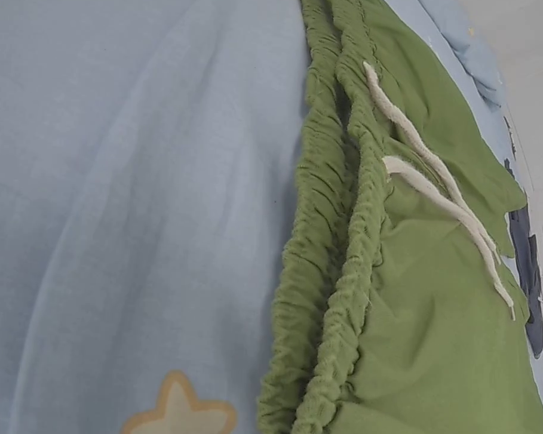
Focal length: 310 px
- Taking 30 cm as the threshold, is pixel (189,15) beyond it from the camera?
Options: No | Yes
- No
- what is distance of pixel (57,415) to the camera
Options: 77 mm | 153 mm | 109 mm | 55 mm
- 55 mm
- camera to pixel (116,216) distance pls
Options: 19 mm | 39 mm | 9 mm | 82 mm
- 82 mm
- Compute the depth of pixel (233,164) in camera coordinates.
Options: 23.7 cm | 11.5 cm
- 11.5 cm
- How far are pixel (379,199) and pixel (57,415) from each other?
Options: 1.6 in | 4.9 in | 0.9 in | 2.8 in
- 4.9 in
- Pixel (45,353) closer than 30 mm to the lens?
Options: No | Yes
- No
